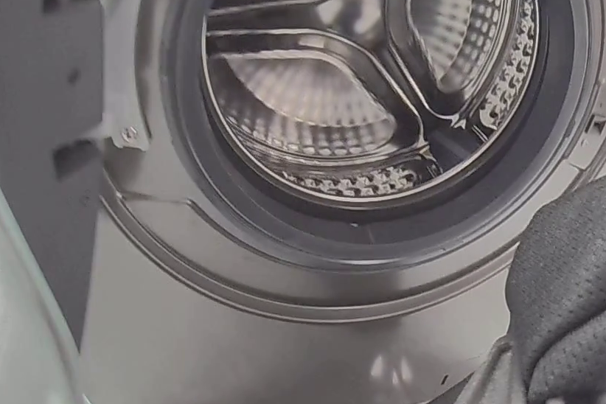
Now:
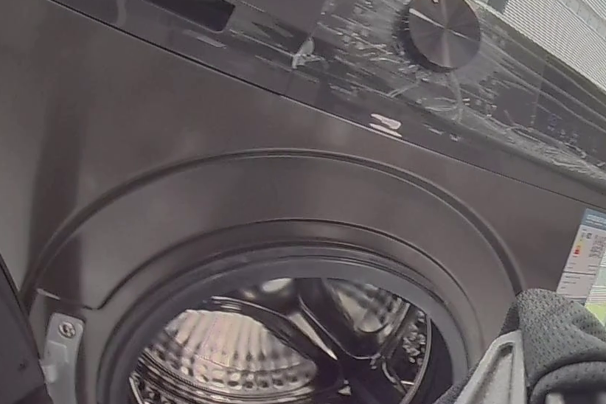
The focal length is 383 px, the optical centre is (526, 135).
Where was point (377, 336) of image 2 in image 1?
[462, 93]
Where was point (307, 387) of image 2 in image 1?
[385, 146]
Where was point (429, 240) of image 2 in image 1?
out of view
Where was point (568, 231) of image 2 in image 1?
out of view
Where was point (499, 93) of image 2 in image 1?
out of view
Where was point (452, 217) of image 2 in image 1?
out of view
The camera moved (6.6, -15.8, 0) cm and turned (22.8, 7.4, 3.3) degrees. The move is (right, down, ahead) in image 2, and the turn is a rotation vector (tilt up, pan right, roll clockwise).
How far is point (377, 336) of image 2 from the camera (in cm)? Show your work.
In image 1: (462, 93)
Lens distortion: too large to triangulate
Depth: about 59.1 cm
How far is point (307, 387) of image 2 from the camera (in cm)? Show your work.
In image 1: (385, 146)
Lens distortion: too large to triangulate
Depth: about 49.4 cm
